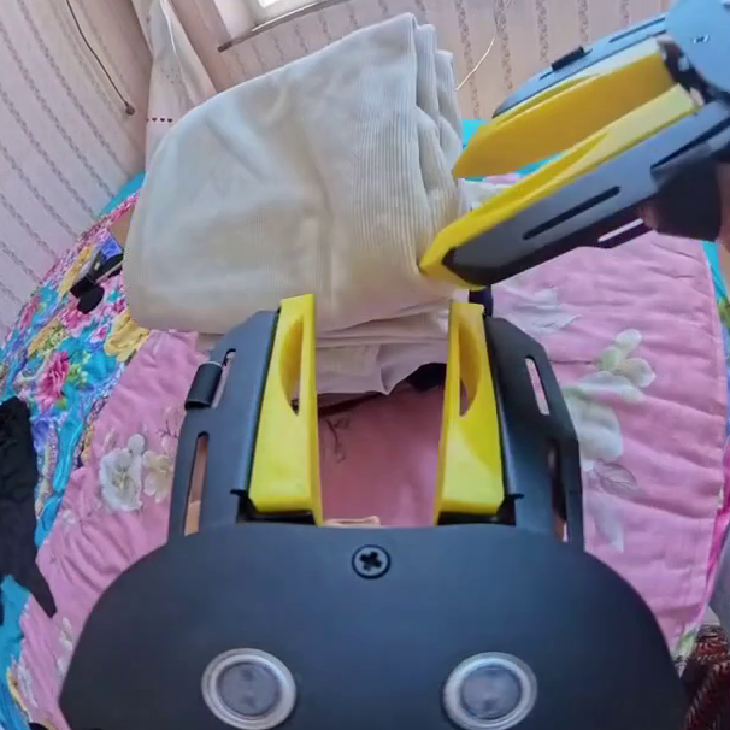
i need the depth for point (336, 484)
Close to 38.5 cm.
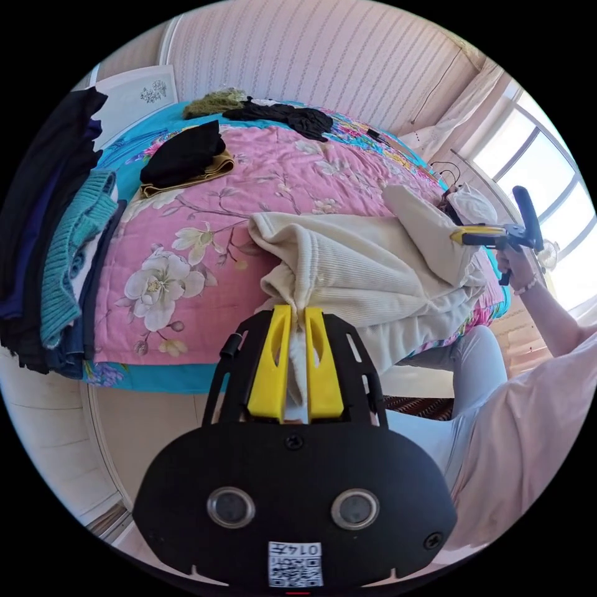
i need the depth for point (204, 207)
Close to 28.8 cm.
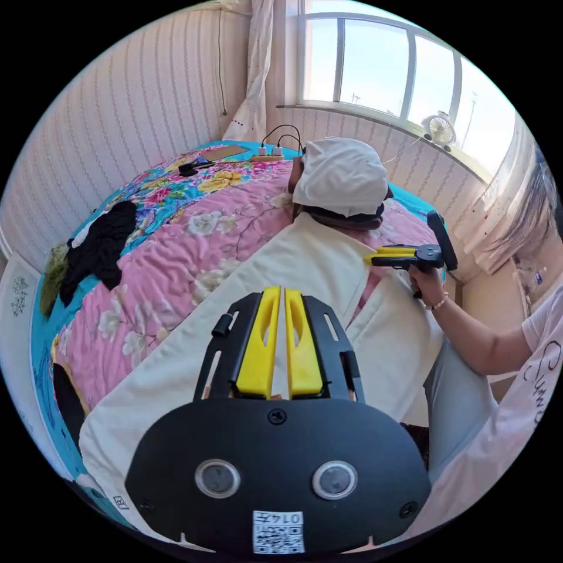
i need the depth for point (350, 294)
Close to 36.7 cm.
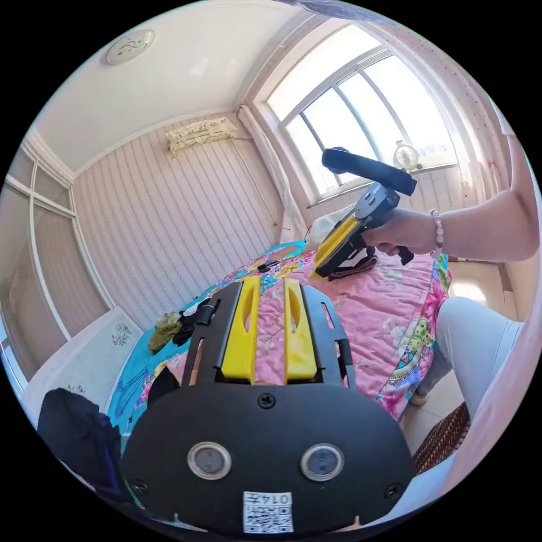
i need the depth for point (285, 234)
Close to 239.5 cm.
